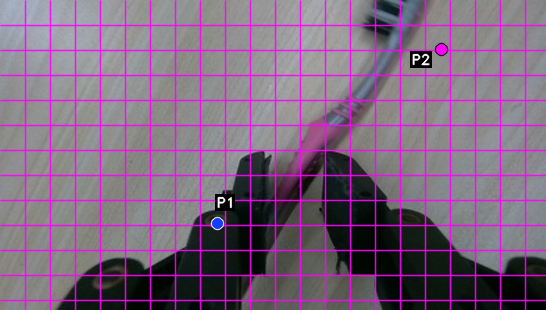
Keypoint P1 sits 70 mm from the camera.
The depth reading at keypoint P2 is 110 mm.
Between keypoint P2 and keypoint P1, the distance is 108 mm.
